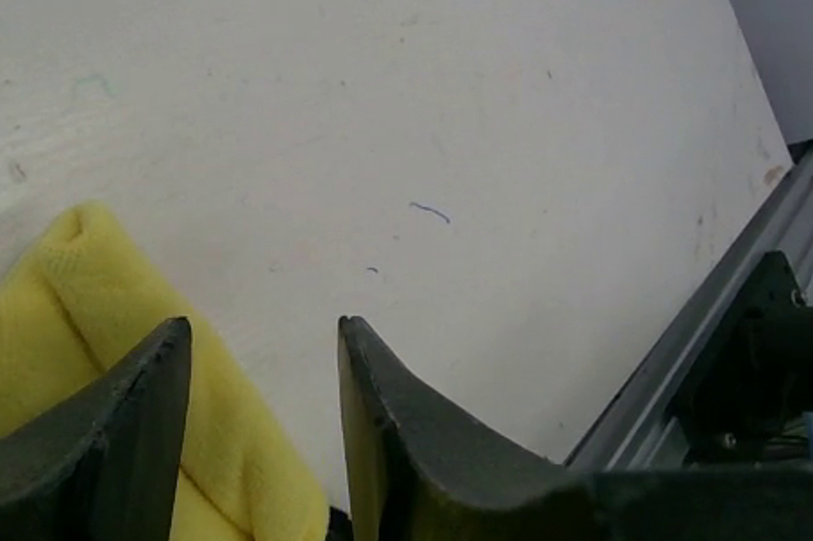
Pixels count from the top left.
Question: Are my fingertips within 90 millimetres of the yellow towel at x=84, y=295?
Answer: Yes.

